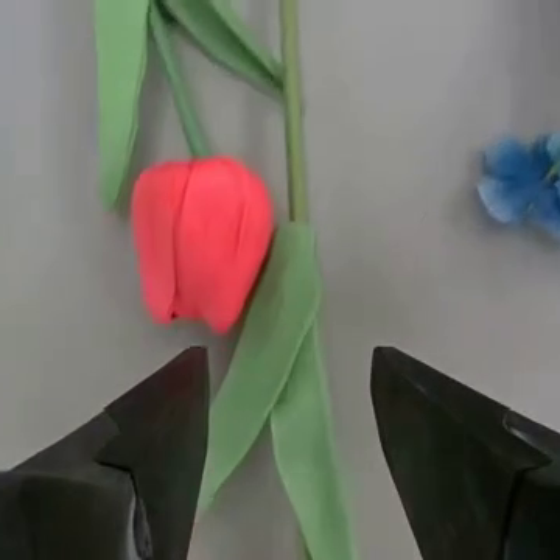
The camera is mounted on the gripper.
Relative to my fingers, the red tulip is on my left.
To be level with the red tulip, the gripper must still advance 2.3 cm.
Measured left/right from the fingertips, the long green leaf sits 0.3 cm to the left.
